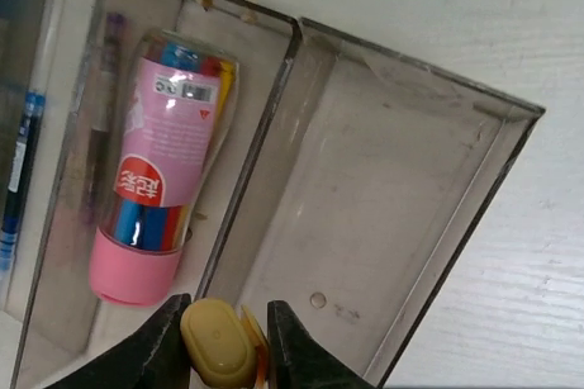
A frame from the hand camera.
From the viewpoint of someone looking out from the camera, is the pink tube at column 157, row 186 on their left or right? Left
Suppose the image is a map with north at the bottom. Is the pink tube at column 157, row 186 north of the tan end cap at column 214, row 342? No
